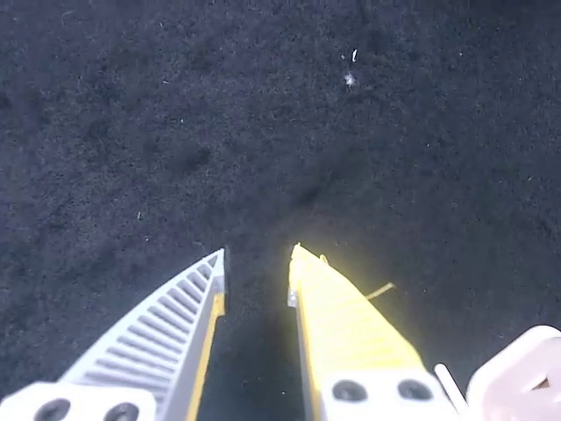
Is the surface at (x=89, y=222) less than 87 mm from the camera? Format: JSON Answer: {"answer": false}
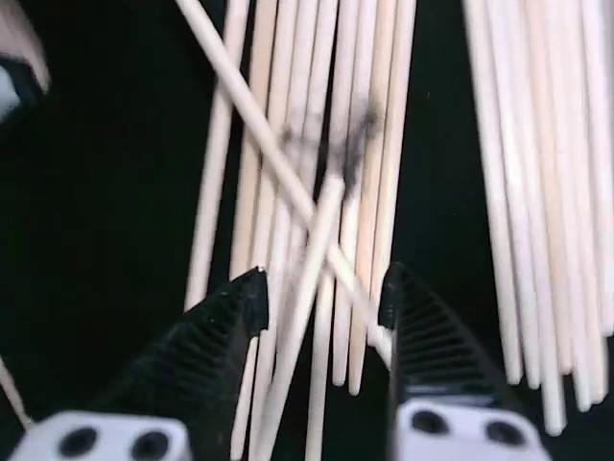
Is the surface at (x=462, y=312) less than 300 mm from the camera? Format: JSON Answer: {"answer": true}
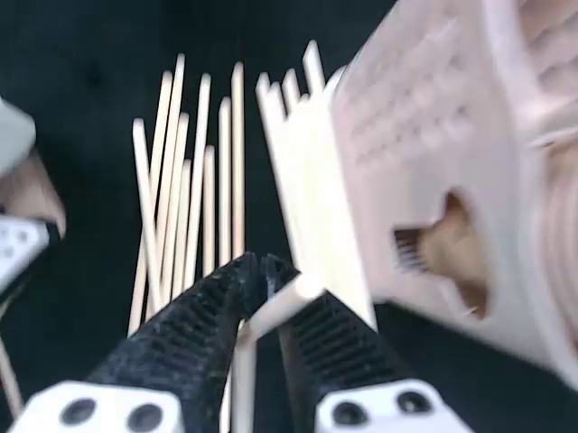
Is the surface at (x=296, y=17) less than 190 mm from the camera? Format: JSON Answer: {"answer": false}
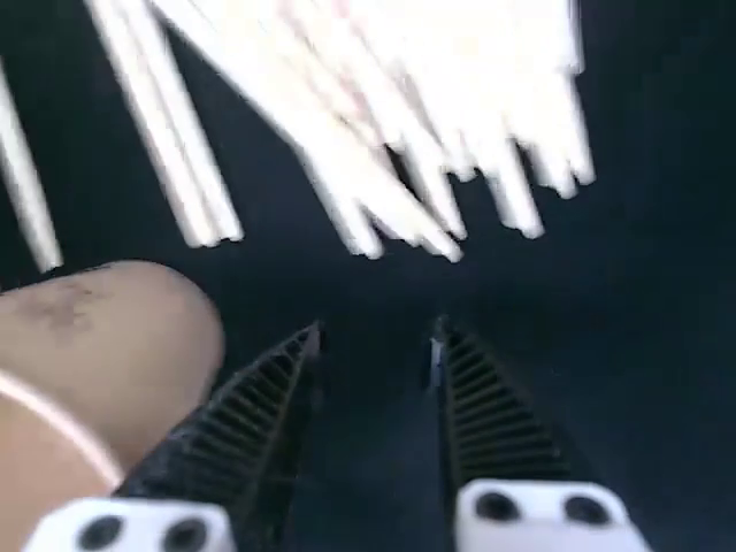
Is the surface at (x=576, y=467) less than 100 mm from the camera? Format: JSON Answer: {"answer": true}
